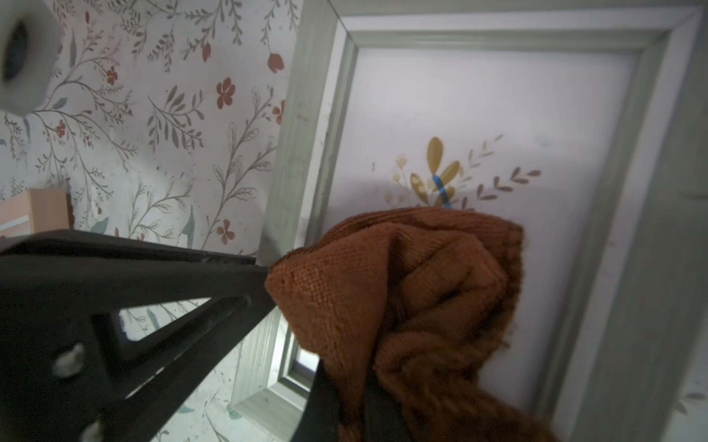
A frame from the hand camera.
Input: Determine whether pixel <472, 171> is positioned at a distance of less than 8 inches from the camera. Answer yes or no.
Output: yes
Input: which one is more distant pixel <556, 330> or pixel <262, 368>
Reply in plain English.
Output: Pixel <262, 368>, I'd say.
Input: Roughly how far is pixel <461, 22> from pixel <472, 171> in the actual scene (inches)? Reply in plain English.
Output: The distance is about 2.3 inches.
Input: What's the depth to pixel <461, 22> (inches)? Reply in plain English.
Output: Around 4.0 inches.
Input: Need depth of pixel <422, 274> from the camera. (in inches) Reply in plain English.
Output: 3.4 inches, roughly.
